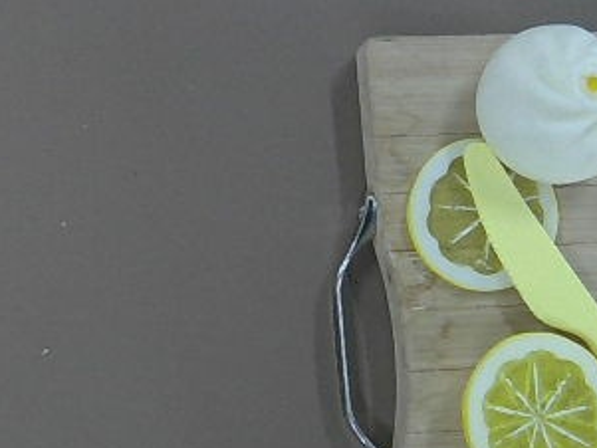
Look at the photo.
### Please tell me the depth of the point at (592, 38) as seen from the camera. (in metres) No need to be exact.
0.35 m

### The point at (78, 88) is less than 0.6 m from camera, true? Reply YES or NO.
YES

### I want to know how far the point at (284, 312) is from the camera. (in metres) No need to be exact.
0.35 m

### Where along the depth axis is the point at (139, 389), counting from the camera? (in metres) No need to be exact.
0.34 m

